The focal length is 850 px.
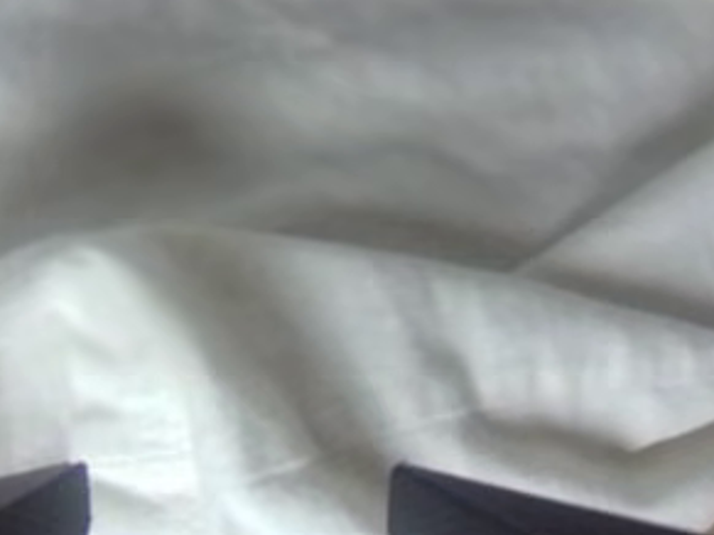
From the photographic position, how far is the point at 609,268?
0.19 m

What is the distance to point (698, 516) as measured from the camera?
19.9cm

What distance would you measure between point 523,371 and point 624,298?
1.62 inches

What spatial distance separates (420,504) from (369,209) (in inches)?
3.08

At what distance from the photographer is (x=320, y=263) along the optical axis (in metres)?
0.16

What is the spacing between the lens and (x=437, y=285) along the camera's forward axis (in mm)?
163

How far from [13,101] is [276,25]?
5.4 centimetres

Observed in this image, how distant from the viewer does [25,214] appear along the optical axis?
0.14 meters

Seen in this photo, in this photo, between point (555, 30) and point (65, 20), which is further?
point (555, 30)

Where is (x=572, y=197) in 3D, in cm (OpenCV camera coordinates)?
(5.0, -1.6, 19.2)

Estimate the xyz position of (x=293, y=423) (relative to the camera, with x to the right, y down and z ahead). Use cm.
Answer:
(-1.1, 2.7, 14.6)

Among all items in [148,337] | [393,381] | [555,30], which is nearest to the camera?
[148,337]

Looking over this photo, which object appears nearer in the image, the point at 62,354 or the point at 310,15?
the point at 62,354

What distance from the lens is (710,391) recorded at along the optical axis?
192 millimetres

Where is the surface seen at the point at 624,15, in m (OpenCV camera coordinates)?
(0.070, -0.063, 0.202)

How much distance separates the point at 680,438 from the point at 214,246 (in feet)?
0.40

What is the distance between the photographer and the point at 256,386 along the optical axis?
0.467 feet

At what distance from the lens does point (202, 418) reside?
0.14 m

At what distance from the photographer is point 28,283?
0.445 ft

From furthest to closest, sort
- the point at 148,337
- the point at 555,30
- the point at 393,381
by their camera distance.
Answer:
the point at 555,30 > the point at 393,381 > the point at 148,337

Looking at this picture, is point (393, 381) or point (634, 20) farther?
point (634, 20)

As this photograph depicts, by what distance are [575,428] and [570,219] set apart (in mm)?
48

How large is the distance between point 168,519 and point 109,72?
8.4 centimetres
